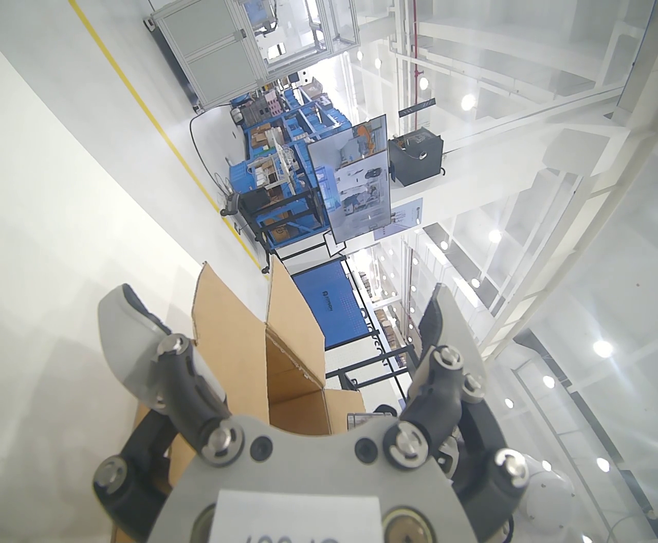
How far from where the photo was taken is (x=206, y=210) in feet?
7.111

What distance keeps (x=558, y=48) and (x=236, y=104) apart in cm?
470.4

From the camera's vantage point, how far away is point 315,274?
4.257 m

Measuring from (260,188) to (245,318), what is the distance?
2.820 m

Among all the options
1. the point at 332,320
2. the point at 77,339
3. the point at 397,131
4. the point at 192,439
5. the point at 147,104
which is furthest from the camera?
the point at 397,131

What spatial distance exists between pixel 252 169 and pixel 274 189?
612 mm

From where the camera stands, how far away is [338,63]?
5067 millimetres

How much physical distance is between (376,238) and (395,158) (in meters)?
1.216

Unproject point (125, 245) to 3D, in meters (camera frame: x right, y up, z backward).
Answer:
(-0.256, 0.042, -0.324)

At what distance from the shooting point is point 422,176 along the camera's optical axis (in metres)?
3.573

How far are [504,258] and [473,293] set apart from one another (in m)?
0.970

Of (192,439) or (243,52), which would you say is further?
(243,52)

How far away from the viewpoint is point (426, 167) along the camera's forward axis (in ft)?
11.449

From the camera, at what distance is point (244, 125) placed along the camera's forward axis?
14.309 feet

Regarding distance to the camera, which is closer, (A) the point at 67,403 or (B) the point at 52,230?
(A) the point at 67,403

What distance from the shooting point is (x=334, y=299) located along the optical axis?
3.885m

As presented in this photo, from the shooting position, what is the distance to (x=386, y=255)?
18.178 ft

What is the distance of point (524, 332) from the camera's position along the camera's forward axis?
5.013m

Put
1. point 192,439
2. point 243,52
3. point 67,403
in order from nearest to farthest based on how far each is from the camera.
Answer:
point 192,439, point 67,403, point 243,52

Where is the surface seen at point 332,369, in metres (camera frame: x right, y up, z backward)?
(0.242, -1.267, -3.328)

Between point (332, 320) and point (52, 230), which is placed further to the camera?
point (332, 320)

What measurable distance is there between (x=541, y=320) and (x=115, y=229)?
643.9 cm

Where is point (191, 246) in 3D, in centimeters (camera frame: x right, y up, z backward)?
(-88.3, 21.5, -175.3)
